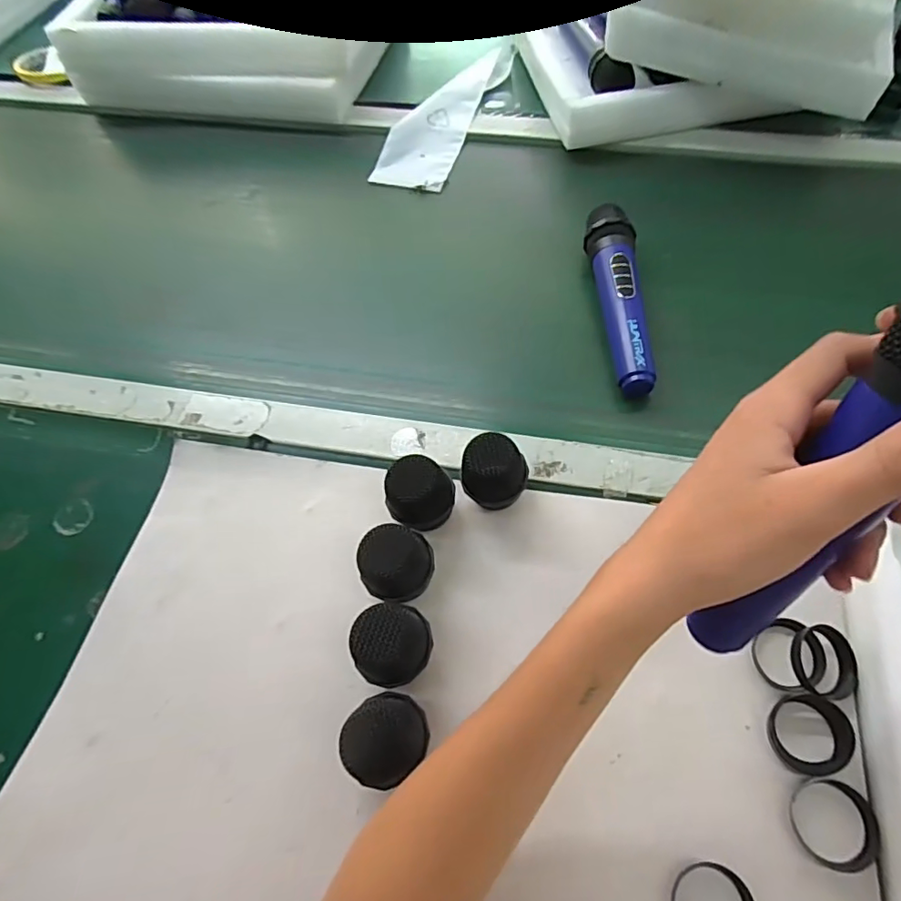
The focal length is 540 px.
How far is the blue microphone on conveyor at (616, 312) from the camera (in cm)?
48.9
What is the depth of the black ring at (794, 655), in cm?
34.6
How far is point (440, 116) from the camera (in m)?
0.655
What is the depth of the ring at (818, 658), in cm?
34.0
